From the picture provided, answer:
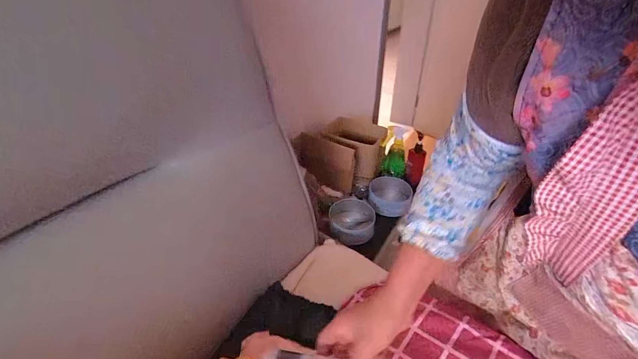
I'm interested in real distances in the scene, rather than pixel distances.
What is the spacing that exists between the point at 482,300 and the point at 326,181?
0.546 meters

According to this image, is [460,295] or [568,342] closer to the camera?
[568,342]

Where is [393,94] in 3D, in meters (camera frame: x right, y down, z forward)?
(0.617, -0.707, 2.520)

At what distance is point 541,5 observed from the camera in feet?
0.805

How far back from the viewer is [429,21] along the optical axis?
83.67 inches

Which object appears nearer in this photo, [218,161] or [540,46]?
[540,46]

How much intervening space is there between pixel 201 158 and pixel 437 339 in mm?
542

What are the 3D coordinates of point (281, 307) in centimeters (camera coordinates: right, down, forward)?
(-6.8, 22.6, 53.4)

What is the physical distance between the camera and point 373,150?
99.7cm

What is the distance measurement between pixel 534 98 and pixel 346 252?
58.2 cm

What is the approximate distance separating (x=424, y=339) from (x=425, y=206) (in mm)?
297

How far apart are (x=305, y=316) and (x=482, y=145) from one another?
0.400 metres

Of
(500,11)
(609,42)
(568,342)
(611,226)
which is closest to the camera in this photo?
(609,42)

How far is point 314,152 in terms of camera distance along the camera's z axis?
94.7 centimetres

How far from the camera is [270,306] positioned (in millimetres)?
532

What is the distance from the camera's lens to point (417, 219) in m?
0.400

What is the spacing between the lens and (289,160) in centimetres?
64.5

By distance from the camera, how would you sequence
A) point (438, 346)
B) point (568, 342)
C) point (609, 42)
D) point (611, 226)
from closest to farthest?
1. point (609, 42)
2. point (611, 226)
3. point (568, 342)
4. point (438, 346)

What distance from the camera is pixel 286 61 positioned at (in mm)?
997

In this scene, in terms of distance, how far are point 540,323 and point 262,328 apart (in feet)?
1.435

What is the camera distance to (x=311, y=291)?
25.55 inches

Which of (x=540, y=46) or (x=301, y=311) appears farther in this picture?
(x=301, y=311)

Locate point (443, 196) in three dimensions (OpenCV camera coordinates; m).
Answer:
(0.157, 0.021, 0.384)
